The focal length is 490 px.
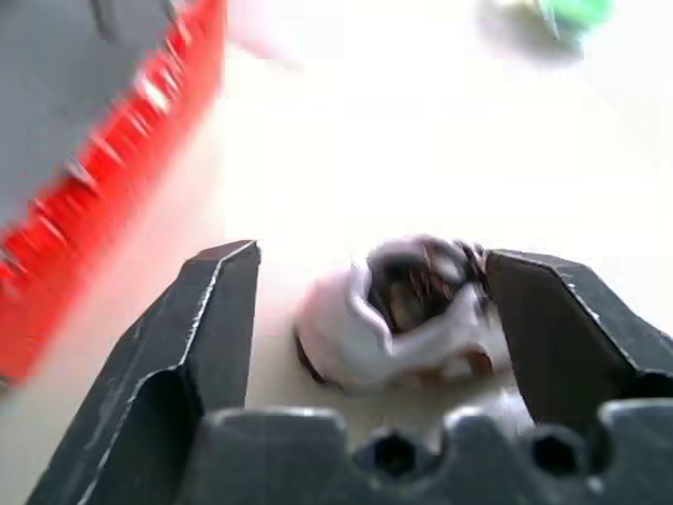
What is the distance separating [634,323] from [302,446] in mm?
47

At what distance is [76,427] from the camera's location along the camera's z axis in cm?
5.7

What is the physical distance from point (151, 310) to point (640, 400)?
2.62 inches

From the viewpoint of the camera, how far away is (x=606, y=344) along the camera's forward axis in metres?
0.064

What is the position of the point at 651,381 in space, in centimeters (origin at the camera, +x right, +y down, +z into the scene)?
(4.0, 1.6, 6.2)

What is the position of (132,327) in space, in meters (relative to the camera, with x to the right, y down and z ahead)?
(-0.028, 0.010, 0.068)

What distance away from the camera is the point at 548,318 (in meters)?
0.078

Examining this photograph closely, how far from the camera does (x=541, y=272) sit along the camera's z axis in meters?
0.080

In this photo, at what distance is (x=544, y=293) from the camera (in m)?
0.079

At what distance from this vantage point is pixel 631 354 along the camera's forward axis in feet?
0.205

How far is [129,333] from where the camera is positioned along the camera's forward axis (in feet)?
0.220

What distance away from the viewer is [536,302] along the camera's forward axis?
0.271ft

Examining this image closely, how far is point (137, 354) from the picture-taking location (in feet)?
0.206

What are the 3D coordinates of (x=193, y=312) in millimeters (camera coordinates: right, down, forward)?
(-20, 8, 68)
